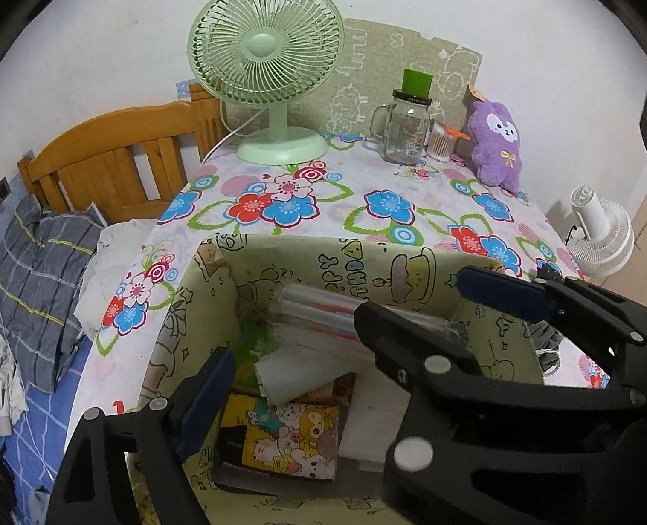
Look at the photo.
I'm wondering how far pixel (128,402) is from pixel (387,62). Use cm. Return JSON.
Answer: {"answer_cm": 68.1}
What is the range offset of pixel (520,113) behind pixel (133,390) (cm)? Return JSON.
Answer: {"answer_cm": 29.1}
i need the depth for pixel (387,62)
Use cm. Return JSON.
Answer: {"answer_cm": 42.9}
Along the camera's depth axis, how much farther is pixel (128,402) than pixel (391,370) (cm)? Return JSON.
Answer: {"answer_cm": 7.7}
